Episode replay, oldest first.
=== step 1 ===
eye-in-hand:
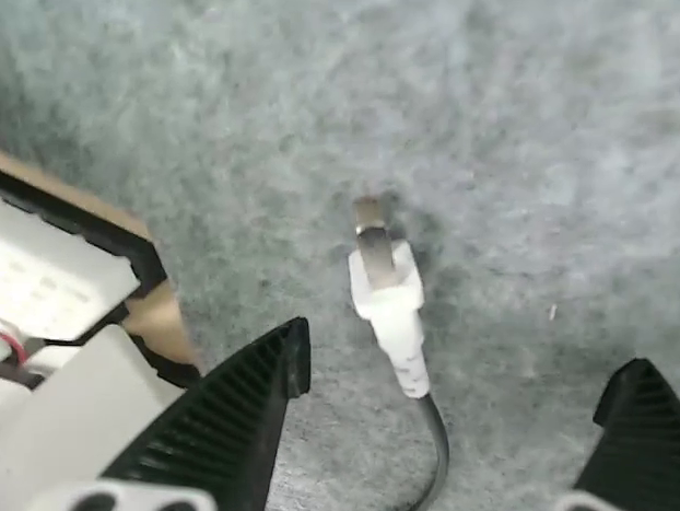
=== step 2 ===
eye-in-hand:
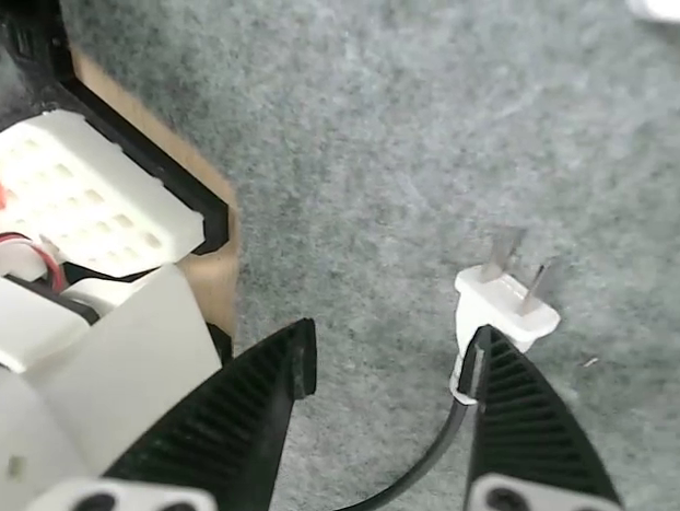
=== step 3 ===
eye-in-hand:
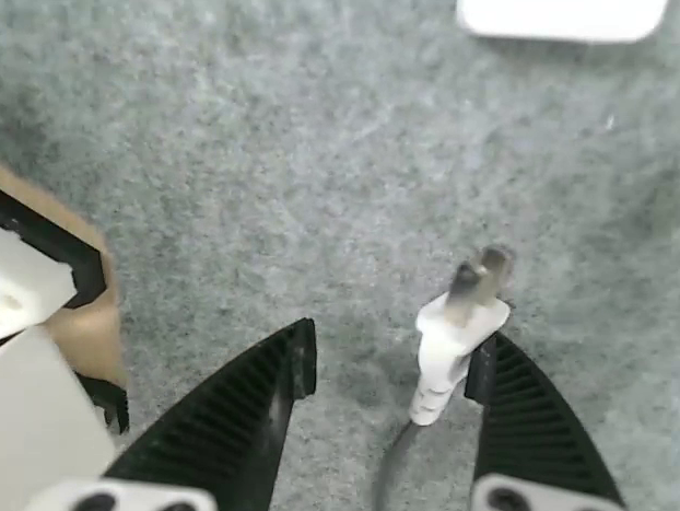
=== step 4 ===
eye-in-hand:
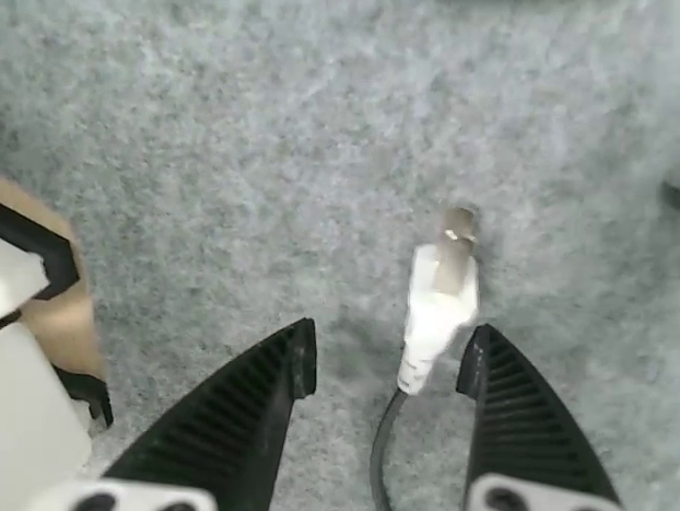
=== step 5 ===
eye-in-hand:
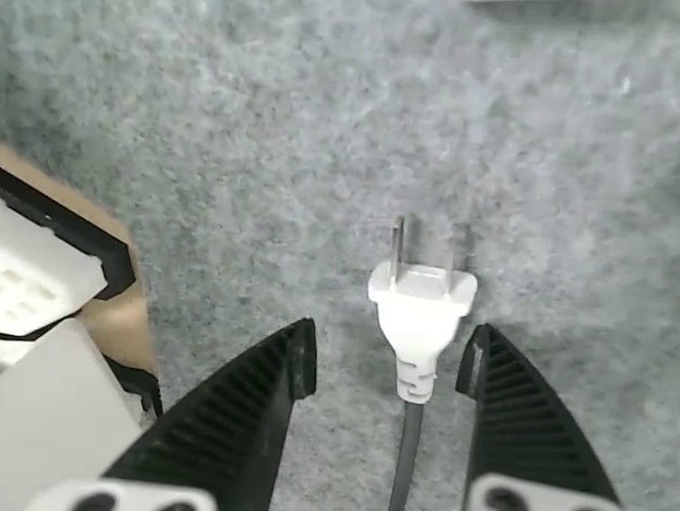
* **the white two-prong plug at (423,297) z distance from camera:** 11.7 cm
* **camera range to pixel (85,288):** 14.2 cm
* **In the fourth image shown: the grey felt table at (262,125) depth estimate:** 11.5 cm
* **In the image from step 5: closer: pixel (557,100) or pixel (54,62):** pixel (557,100)
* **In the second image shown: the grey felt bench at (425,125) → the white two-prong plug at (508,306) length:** 5.1 cm
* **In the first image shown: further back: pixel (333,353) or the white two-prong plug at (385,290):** pixel (333,353)
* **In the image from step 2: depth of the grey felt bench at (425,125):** 11.6 cm
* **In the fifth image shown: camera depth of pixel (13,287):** 13.7 cm
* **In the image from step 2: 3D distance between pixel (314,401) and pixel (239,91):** 10.7 cm
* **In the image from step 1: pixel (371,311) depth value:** 12.1 cm
